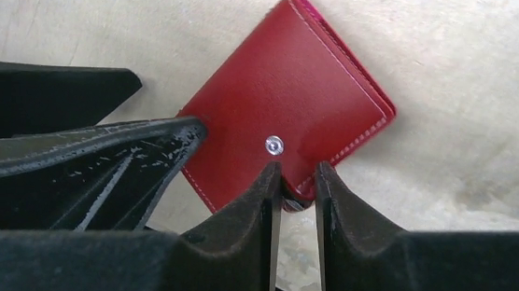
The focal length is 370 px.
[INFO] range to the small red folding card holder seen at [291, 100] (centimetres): 16.4
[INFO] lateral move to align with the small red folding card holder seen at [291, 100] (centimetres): 0.3 left
